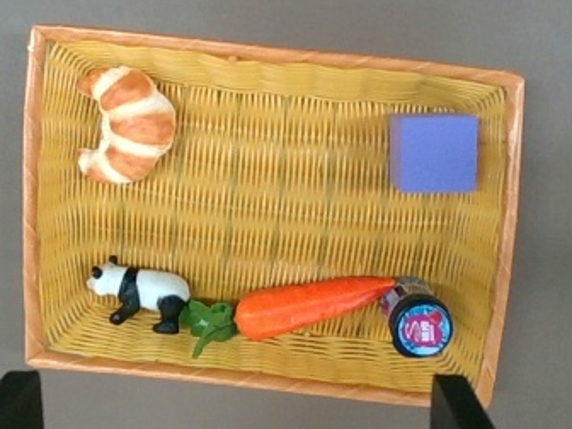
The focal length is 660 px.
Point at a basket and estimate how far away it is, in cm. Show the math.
Location: (269, 191)
Endpoints: (24, 193), (512, 242)
Span in pixels = sqrt((512 - 24)^2 + (242 - 193)^2) = 490 px
Actual span: about 39.7 cm
Distance from the camera = focal length * actual span / span in pixels = 660 * 39.7 / 490 = 53.5 cm
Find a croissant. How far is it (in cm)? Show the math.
Location: (138, 114)
Endpoints: (127, 67), (127, 183)
Span in pixels = 183 - 67 = 116 px
Actual span: about 9.6 cm
Distance from the camera = focal length * actual span / span in pixels = 660 * 9.6 / 116 = 54.6 cm
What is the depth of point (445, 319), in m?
0.517
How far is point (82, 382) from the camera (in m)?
0.619
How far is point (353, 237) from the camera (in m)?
0.594
